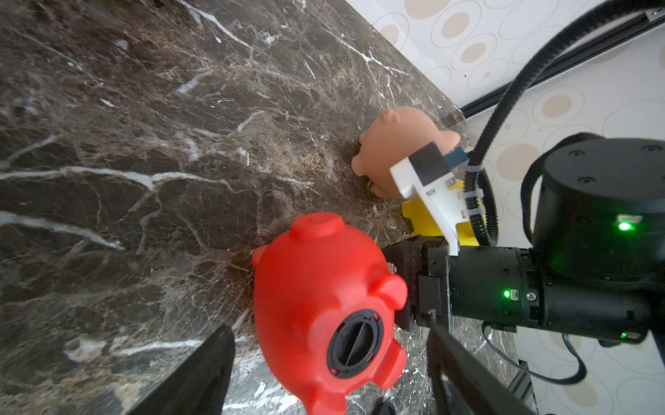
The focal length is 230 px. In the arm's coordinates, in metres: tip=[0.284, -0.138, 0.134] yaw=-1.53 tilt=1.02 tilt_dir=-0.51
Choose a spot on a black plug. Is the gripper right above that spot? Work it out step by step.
Black plug: at (354, 343)
Going straight down, the gripper lands at: (283, 329)
Error right in the picture ≈ 0.036 m
Error up in the picture ≈ -0.008 m
Picture right, in the arm's axes = (cos(yaw), sin(yaw)) = (cos(-1.53), sin(-1.53)) = (0.041, -0.999)
Picture up, in the arm's axes = (-sin(yaw), cos(yaw)) = (0.999, 0.041)
Move = error right × picture right + error up × picture up = 0.036 × (0.041, -0.999) + (-0.008) × (0.999, 0.041) = (-0.007, -0.036) m
New position = tip + move = (0.284, -0.138) + (-0.007, -0.036) = (0.277, -0.174) m
Length of the move = √((-0.007)² + (-0.036)²) = 0.037 m
Lined up (within 0.02 m)? 0.037 ≥ 0.02, so no
